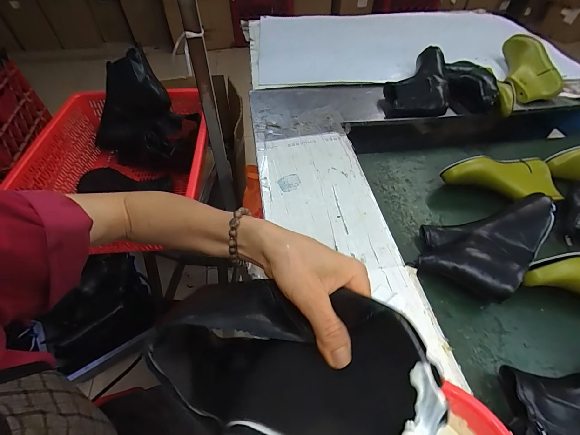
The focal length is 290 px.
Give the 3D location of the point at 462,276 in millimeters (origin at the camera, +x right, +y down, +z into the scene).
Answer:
(286, 98, 475)

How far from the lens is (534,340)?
45.6 cm

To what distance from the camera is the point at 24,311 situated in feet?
0.863

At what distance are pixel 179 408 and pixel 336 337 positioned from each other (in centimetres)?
30.9

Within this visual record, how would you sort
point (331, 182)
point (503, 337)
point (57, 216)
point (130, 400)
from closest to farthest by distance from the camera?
point (57, 216), point (130, 400), point (503, 337), point (331, 182)

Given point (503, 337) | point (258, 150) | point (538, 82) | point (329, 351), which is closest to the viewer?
point (329, 351)

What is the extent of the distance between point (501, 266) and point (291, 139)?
51.2cm

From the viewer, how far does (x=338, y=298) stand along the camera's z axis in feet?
0.771

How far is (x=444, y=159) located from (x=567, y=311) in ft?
1.338

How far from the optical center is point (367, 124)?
0.788 metres

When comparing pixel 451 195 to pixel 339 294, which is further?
pixel 451 195

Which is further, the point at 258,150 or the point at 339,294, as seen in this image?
the point at 258,150

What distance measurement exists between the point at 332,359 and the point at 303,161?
20.12 inches

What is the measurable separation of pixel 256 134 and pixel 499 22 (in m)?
1.299

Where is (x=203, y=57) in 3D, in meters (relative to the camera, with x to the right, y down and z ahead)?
(-0.169, -0.313, 0.563)

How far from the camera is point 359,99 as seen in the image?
33.70 inches

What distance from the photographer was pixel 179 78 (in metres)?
1.480

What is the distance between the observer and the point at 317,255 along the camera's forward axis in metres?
0.246

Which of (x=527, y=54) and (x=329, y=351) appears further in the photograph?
(x=527, y=54)

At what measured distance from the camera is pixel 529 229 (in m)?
0.520

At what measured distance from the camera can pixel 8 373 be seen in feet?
0.648

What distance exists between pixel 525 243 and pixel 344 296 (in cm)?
45.9

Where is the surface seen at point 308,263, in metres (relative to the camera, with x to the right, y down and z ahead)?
(0.015, 0.039, 0.240)
